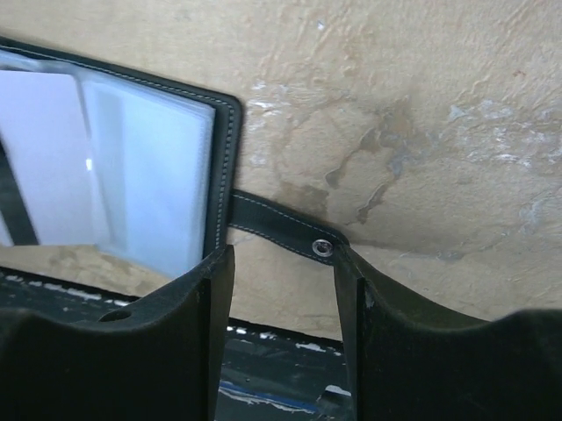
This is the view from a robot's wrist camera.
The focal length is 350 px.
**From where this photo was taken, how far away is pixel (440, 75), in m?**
0.114 meters.

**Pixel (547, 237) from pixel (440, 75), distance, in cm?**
7.8 centimeters.

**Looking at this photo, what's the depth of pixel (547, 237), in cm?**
13.5 centimeters.

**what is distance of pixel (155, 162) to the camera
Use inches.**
5.9 inches.

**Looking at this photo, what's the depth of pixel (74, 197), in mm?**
170 millimeters.

